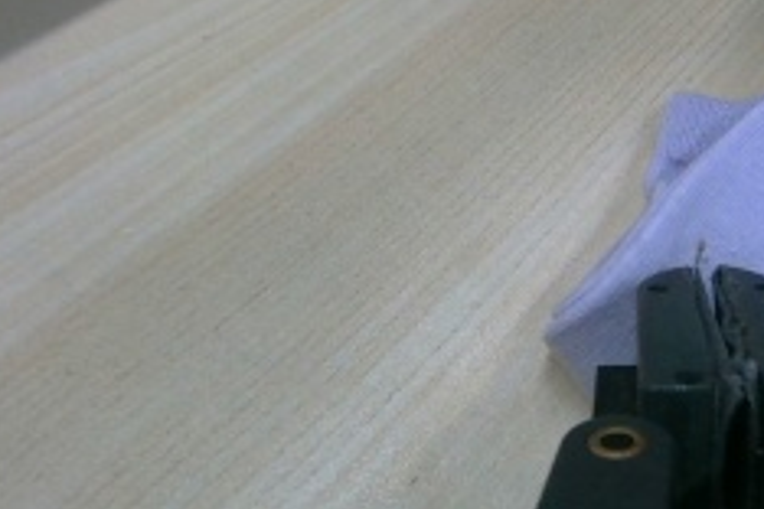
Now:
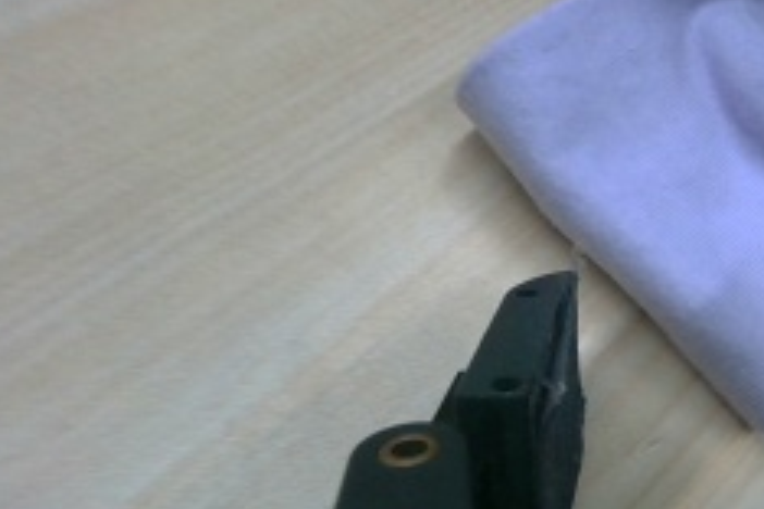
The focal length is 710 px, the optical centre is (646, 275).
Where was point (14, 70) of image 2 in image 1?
[67, 361]
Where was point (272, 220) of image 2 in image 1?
[364, 497]
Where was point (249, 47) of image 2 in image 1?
[310, 273]
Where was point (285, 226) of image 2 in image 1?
[380, 503]
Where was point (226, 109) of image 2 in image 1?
[296, 359]
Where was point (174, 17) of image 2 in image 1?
[226, 254]
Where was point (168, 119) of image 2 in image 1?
[234, 387]
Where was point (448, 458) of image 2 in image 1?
on the gripper
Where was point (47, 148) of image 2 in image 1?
[109, 455]
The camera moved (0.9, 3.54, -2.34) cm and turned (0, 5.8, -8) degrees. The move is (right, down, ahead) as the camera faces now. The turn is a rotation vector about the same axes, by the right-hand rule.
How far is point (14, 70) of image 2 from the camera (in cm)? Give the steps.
Match in image 1: (67, 361)
Lens distortion: small
Corrected for the turn = (67, 361) rotated by (0, -5.8, 8) degrees = (-71, 275)
Parallax in y = 275 - 70 = 205 px
Pixels from centre = 275 - 275 = 0 px
Depth = (focal length × move down - pixels from centre × move ahead) / parallax = (710 × 3.54 - 0 × (-2.34)) / 205 = (2513.4 - 0) / 205 = 2513.4 / 205 = 12.3 cm
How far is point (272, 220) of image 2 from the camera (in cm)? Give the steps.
Match in image 1: (364, 497)
Lens distortion: small
Corrected for the turn = (364, 497) rotated by (0, -5.8, 8) degrees = (247, 459)
Parallax in y = 459 - 220 = 239 px
Pixels from centre = 459 - 275 = 184 px
Depth = (focal length × move down - pixels from centre × move ahead) / parallax = (710 × 3.54 - 184 × (-2.34)) / 239 = (2513.4 - (-430.56)) / 239 = 2943.96 / 239 = 12.3 cm
